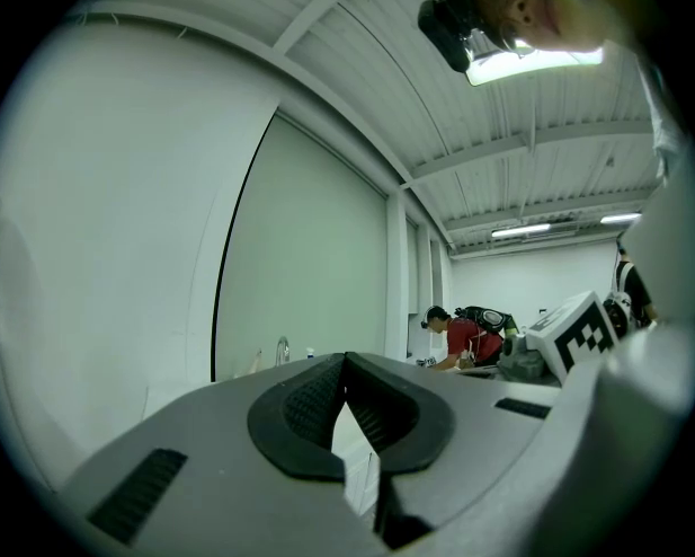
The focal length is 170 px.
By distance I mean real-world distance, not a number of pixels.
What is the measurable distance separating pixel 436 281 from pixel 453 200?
1.415 meters

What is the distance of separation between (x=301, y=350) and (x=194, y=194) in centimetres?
89.8

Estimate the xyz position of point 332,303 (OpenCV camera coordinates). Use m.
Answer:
(-0.097, 0.169, 1.118)

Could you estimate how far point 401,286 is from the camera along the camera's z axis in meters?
1.624

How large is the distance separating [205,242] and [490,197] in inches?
130.19

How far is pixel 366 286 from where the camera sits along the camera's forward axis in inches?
55.76

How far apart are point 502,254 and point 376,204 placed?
12.326 feet

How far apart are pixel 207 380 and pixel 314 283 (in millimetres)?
731

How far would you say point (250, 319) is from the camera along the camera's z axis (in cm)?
72.4

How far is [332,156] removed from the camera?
1264mm

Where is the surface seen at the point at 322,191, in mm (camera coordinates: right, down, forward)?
(-179, -635, 1144)

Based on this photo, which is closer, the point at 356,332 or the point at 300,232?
the point at 300,232

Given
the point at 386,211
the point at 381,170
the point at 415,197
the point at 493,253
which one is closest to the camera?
the point at 381,170

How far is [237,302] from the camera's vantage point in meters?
0.687

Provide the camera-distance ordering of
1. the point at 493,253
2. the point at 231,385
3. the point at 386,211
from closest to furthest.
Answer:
the point at 231,385 → the point at 386,211 → the point at 493,253

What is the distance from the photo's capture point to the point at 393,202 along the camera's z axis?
182.8cm

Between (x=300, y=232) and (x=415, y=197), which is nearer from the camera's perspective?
(x=300, y=232)

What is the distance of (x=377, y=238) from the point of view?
5.383 ft

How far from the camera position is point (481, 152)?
1214 mm

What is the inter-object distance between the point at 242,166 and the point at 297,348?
3.137ft

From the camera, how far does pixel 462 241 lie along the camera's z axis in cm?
364.0

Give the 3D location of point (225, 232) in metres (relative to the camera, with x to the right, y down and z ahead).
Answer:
(-0.465, -0.174, 0.555)

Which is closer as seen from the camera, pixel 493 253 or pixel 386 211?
pixel 386 211
